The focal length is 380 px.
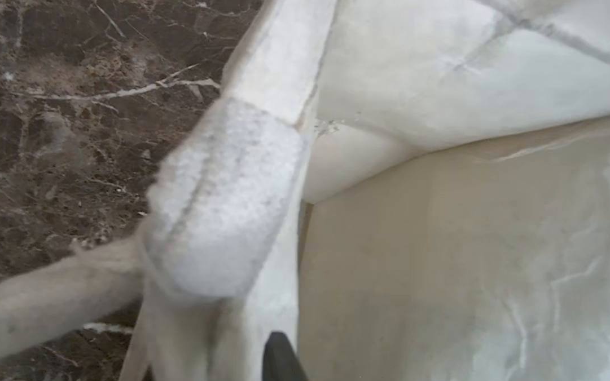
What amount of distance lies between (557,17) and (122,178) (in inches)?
11.70

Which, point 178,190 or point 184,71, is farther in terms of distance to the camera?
point 184,71

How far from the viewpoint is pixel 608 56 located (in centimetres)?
13.3

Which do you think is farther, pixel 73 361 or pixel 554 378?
pixel 73 361

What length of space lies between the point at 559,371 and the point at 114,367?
26.9 cm

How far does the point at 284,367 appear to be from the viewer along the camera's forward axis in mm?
83

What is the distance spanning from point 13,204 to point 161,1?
22.8 centimetres

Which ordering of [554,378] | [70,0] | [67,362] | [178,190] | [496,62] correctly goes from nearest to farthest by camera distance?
[178,190]
[496,62]
[554,378]
[67,362]
[70,0]

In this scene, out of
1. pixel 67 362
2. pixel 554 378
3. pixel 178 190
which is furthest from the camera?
pixel 67 362

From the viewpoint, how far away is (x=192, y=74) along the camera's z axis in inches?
13.75

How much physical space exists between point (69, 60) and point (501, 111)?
33.2 centimetres

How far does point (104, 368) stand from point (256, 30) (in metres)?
0.295

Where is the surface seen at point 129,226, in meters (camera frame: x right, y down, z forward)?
(-0.148, 0.030, 0.302)

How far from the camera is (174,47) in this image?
34.7cm

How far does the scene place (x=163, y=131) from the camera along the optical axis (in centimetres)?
32.8

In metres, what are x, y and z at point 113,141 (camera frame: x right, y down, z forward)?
(-0.171, -0.039, 0.308)

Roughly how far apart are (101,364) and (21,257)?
0.100m

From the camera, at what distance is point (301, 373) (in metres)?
0.084

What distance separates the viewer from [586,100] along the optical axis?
0.152 metres

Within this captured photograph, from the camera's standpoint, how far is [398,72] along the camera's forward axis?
147 mm

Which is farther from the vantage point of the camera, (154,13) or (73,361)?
(154,13)

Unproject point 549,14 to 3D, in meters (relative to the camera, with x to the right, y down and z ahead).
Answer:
(0.067, -0.047, 0.119)

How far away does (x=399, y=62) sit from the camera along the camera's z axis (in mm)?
140
